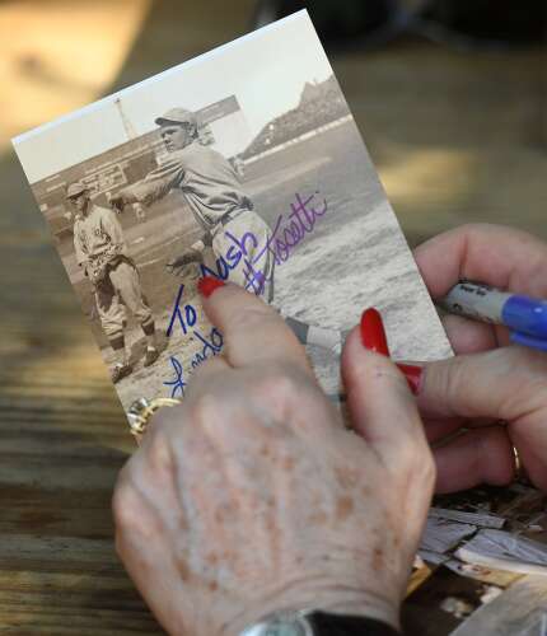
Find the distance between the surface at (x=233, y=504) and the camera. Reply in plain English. That's 454mm.
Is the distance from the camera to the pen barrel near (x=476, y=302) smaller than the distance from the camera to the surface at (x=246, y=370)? no
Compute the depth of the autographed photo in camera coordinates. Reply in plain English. About 548mm from the camera.
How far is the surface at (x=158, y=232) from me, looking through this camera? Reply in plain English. Looks like 543mm.
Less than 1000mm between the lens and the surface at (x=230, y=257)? yes
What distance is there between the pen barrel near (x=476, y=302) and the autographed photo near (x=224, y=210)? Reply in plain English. 86mm
